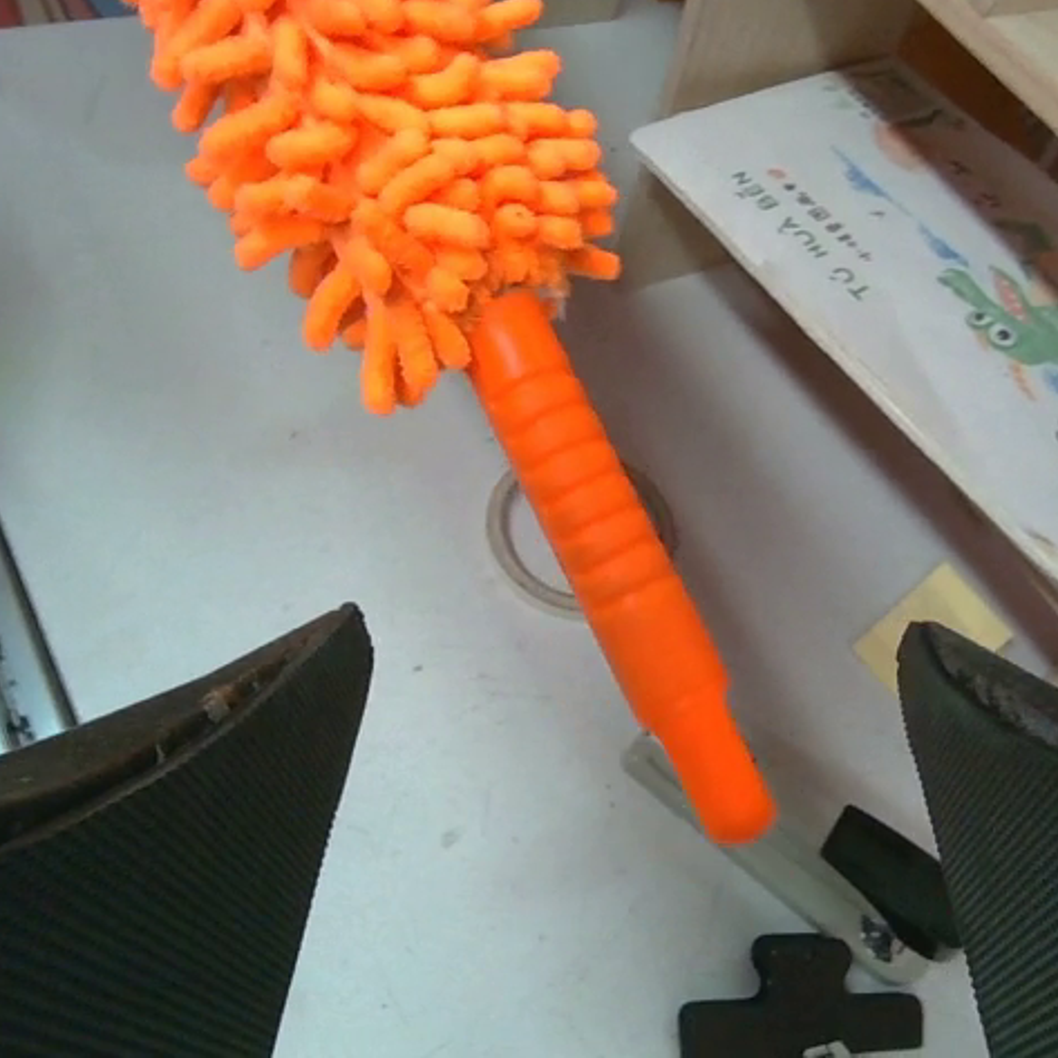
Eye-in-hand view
Measure the width of the thin orange handle located at <654, 638> from the image. A rough figure will do. Don't use digits. Answer: Two centimetres
The length of the thin orange handle located at <654, 638> is what? A rough figure will do. Don't use digits. Answer: Fourteen centimetres
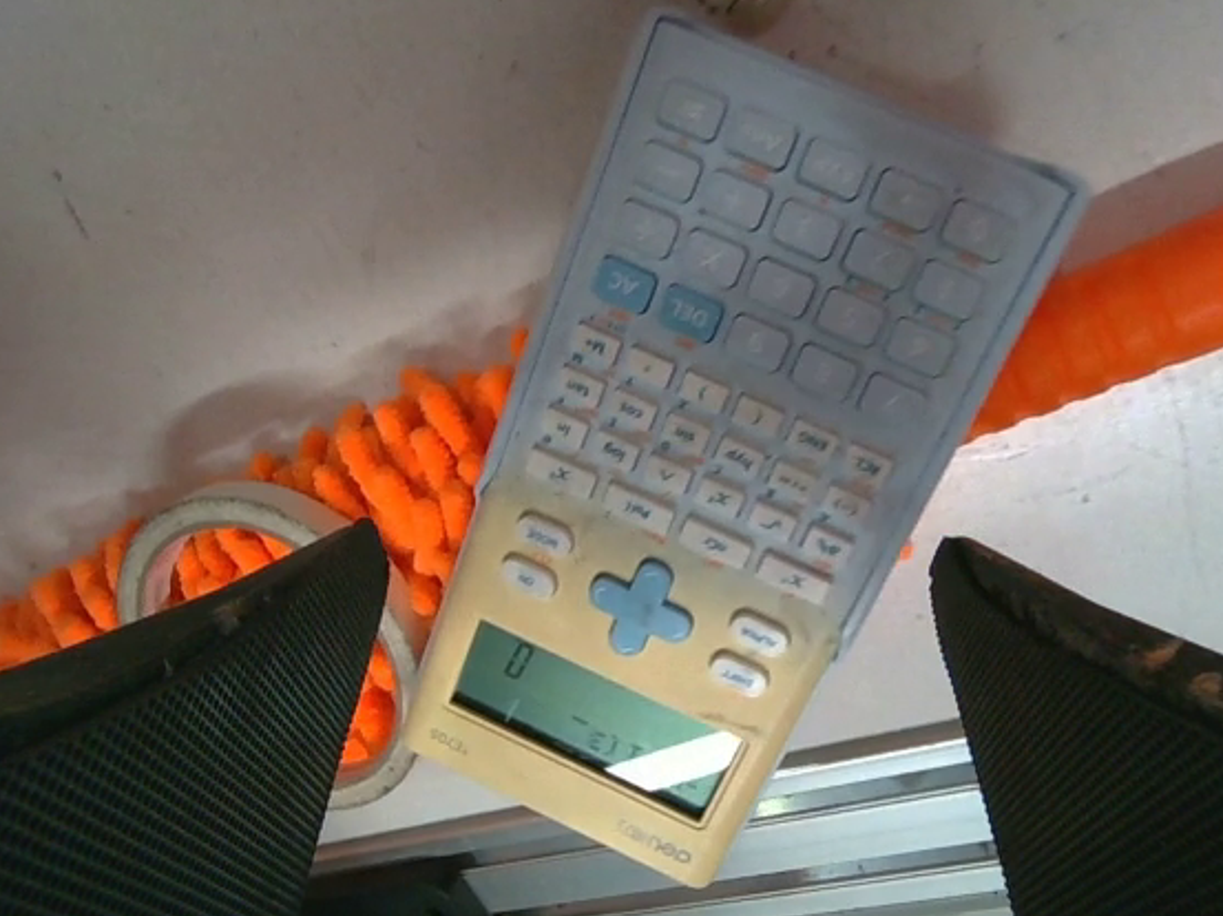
Measure the width of the calculator located at <799, 279> from the image. A rough figure will do. Don't use digits. Answer: Eight centimetres
The length of the calculator located at <799, 279> is what? A rough figure will do. Don't use digits. Answer: Sixteen centimetres
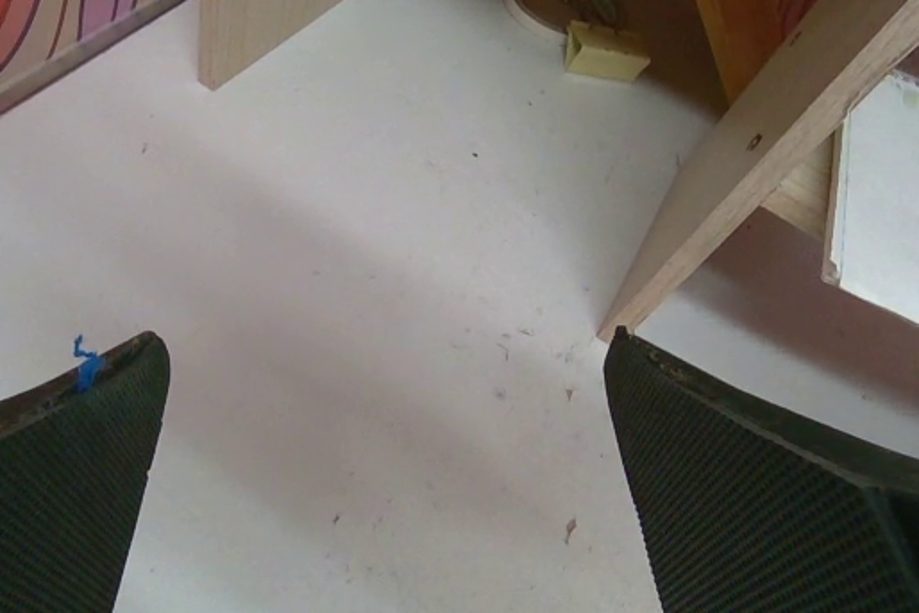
Measure the width of the small yellow block located at <610, 54> from the image. A rough figure will do. Don't use digits. Answer: Three centimetres
The length of the small yellow block located at <610, 54> is what? A rough figure will do. Don't use digits. Answer: Six centimetres
